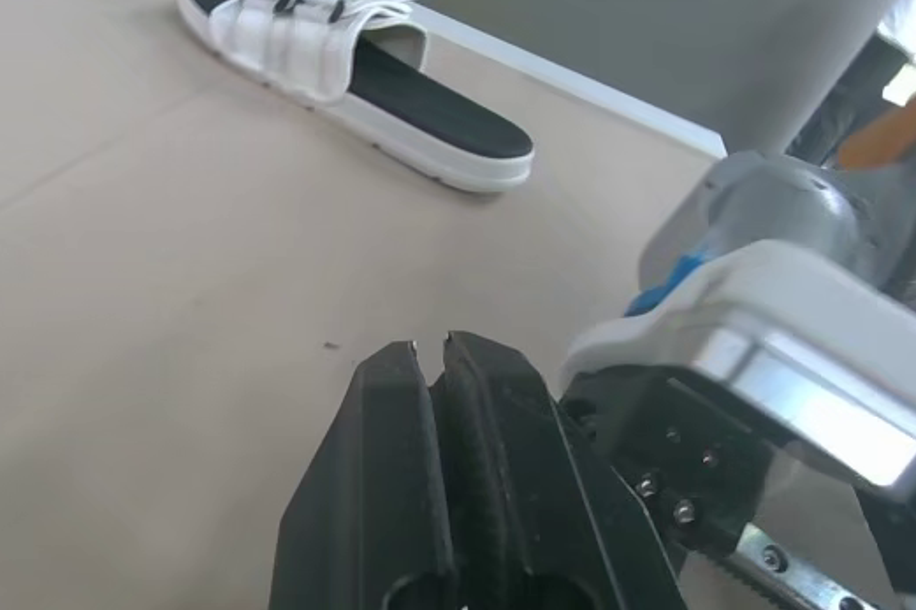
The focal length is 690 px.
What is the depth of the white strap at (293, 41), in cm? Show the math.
True size ≈ 13.4 cm
Edges: (213, 41), (424, 41)
Size in pixels = 424 − 213 = 211 px
Depth = focal length × true size / size in pixels = 690 × 13.4 / 211 = 43.8 cm
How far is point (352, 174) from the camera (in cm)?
39.8
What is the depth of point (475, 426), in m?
0.070
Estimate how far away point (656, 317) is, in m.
0.141
